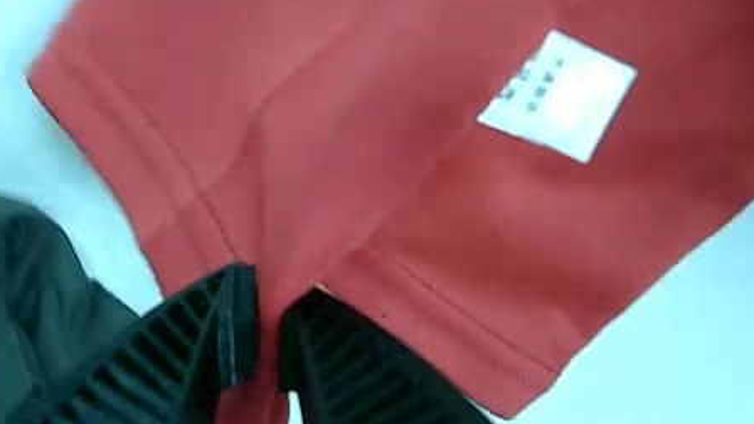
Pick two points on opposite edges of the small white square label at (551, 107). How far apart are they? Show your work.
True size ≈ 2.8 cm
Endpoints: (534, 144), (583, 42)
Apparent size = sqrt((583 - 534)^2 + (144 - 42)^2) = 113 px
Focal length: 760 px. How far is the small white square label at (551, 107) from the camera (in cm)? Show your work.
Distance = focal length * true size / apparent size = 760 * 2.8 / 113 = 18.8 cm
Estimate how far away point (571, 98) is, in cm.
19.5
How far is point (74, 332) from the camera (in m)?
0.214
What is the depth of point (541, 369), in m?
0.210
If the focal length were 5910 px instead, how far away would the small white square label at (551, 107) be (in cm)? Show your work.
Distance = focal length * true size / apparent size = 5910 * 2.8 / 113 = 146.4 cm
